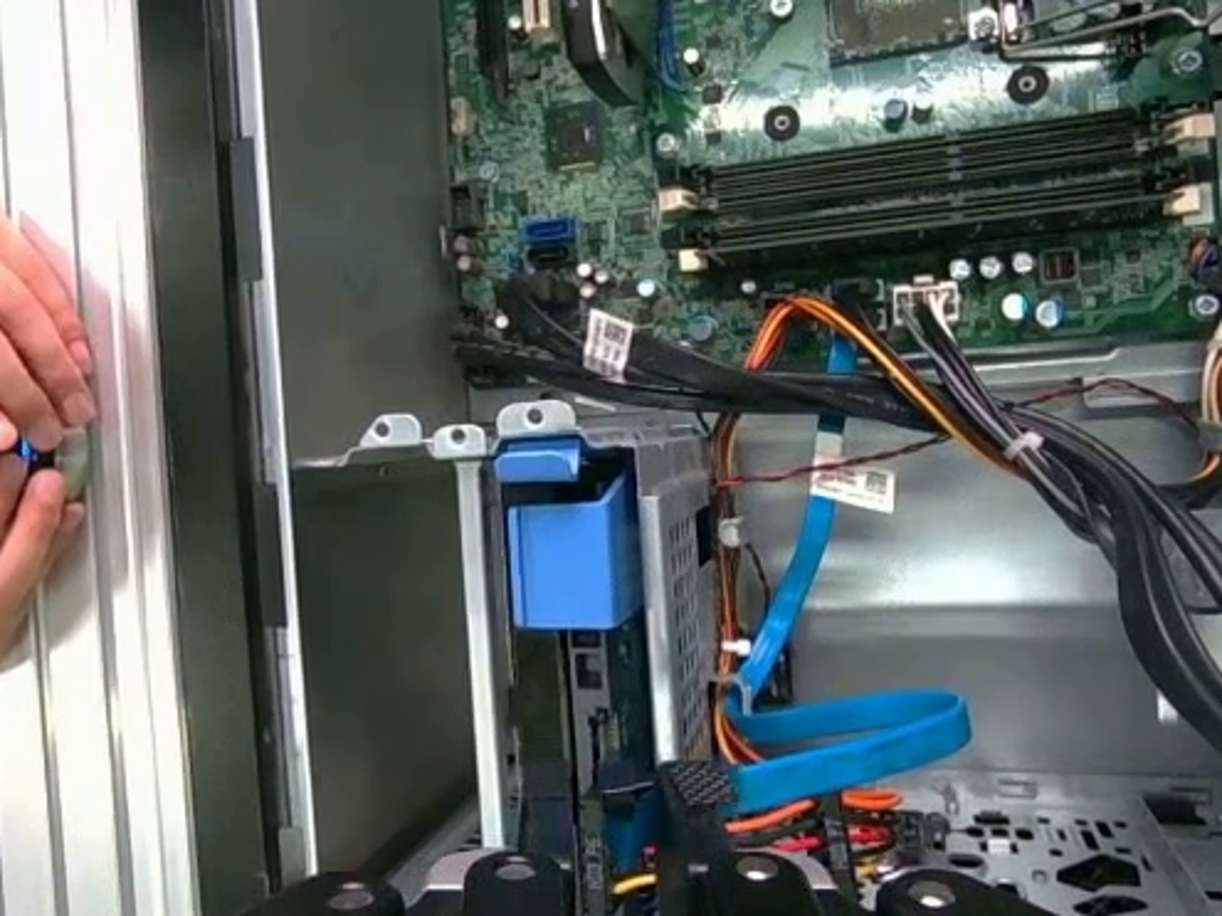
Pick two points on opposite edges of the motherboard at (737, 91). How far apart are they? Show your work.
Actual size: about 24.8 cm
Opposite edges: (450, 91), (1218, 91)
Apparent size = 1218 - 450 = 768 px
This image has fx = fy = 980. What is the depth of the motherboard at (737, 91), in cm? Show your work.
Distance from the camera = focal length * actual size / apparent size = 980 * 24.8 / 768 = 31.6 cm
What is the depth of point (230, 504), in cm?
21.2
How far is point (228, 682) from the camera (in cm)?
21.3
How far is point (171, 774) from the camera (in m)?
0.438
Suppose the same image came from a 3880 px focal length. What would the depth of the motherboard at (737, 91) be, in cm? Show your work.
Distance from the camera = focal length * actual size / apparent size = 3880 * 24.8 / 768 = 125.3 cm
